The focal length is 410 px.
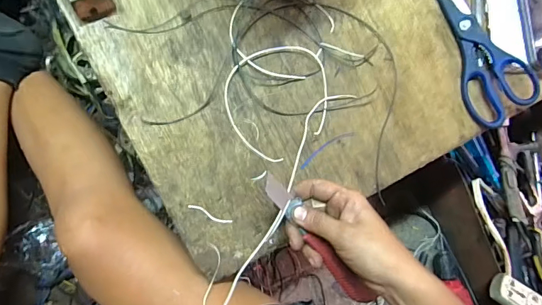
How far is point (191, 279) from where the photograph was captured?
427 millimetres

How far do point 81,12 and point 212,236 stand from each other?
0.26m

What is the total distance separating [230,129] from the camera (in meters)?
0.43

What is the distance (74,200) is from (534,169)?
0.73 m

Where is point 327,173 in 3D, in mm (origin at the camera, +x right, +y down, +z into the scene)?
(61, 23, 450)

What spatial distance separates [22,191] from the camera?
66.7 cm

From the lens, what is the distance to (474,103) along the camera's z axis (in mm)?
492

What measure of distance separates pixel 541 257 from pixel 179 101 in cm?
64.2

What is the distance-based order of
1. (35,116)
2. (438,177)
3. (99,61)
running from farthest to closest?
(438,177)
(35,116)
(99,61)

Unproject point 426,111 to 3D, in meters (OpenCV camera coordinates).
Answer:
(0.178, -0.046, 0.477)

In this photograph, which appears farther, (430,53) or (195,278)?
(430,53)

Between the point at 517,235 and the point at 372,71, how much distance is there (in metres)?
0.46

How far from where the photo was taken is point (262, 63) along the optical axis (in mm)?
449

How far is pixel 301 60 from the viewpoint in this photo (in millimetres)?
458

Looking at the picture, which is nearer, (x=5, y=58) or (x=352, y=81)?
(x=352, y=81)

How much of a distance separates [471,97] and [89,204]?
45.4 cm

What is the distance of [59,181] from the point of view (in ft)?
1.54

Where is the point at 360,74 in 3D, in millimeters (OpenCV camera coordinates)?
(100, -89, 472)

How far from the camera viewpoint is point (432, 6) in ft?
1.62

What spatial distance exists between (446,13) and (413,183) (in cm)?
37.1

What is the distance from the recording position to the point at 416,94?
479 mm

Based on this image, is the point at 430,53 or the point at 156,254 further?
the point at 430,53

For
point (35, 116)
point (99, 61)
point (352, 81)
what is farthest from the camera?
point (35, 116)
